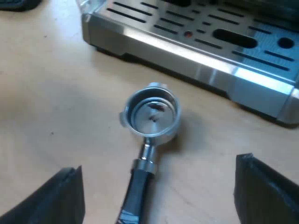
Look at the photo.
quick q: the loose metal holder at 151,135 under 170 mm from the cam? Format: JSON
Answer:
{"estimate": false}
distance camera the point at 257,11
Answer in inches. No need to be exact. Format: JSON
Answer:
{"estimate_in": 15}
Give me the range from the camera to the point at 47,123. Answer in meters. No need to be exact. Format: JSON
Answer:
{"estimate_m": 0.38}
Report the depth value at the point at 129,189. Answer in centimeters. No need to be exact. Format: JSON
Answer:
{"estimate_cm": 29}
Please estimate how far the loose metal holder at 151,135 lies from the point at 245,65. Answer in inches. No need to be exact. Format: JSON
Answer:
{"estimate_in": 5}
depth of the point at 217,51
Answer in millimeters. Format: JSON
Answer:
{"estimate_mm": 342}
